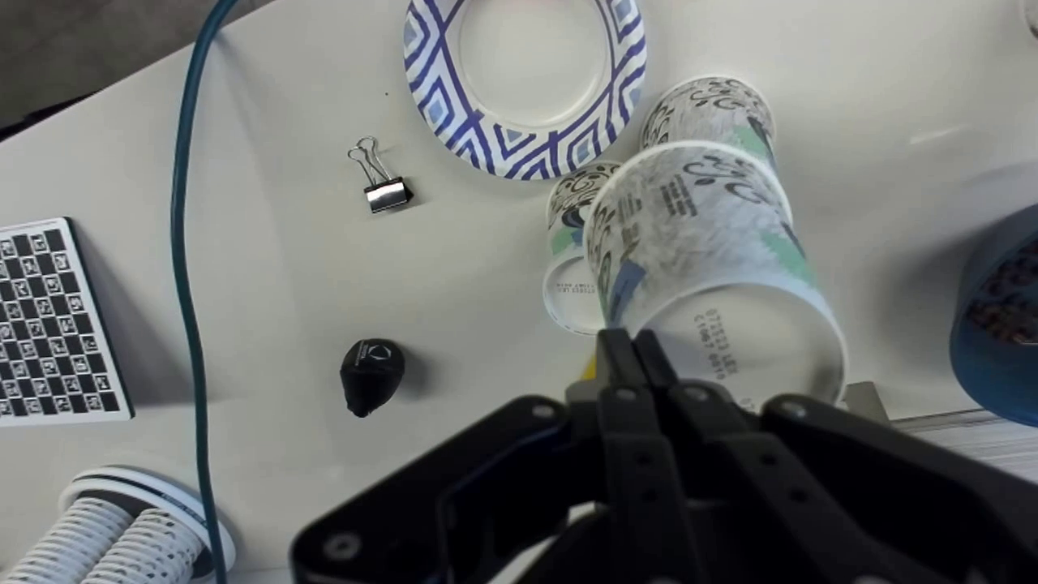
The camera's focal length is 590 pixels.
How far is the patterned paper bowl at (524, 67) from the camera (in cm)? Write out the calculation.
True span ~ 14.8 cm
Opposite edges: (409, 90), (641, 90)
Span in the image = 641 - 409 = 232 px
Depth = focal length * true span / span in the image = 590 * 14.8 / 232 = 37.6 cm
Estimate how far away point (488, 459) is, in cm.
10.5
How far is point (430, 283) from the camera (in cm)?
51.7
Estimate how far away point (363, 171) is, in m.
0.468
